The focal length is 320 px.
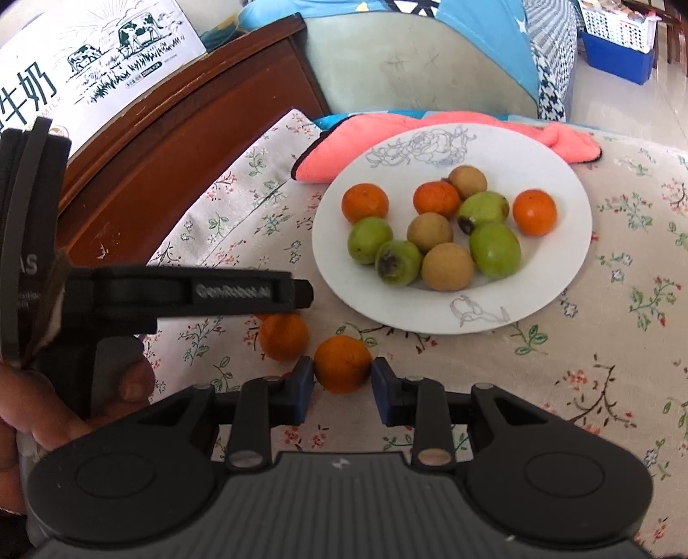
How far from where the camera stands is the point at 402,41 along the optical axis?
30.0cm

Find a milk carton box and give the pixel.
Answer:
[86, 65]

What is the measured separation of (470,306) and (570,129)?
215 millimetres

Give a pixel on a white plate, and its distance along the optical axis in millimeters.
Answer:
[344, 284], 203 millimeters

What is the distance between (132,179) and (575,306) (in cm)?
39.9

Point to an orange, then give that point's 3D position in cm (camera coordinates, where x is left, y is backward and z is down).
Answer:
[343,363], at (-0.1, -13.3, 3.2)

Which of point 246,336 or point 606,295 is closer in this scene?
point 606,295

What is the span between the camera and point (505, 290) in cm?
16.2

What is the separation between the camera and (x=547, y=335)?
0.145m

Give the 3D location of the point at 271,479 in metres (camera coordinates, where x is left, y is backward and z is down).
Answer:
(0.012, -0.050, 0.035)

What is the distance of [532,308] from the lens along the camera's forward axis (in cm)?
14.7

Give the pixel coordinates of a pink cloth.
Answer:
[387, 125]

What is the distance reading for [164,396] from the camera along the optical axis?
0.224 m

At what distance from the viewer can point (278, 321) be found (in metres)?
0.192

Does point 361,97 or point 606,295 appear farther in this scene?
point 361,97

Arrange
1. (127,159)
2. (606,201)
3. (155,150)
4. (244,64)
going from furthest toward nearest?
(244,64)
(155,150)
(127,159)
(606,201)

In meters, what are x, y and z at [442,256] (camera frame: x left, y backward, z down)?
(-0.056, -0.170, -0.018)

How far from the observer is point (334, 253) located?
223mm

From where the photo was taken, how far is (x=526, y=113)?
0.295 meters

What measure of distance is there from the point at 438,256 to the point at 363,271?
0.053 meters

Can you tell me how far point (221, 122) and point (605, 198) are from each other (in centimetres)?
40.5
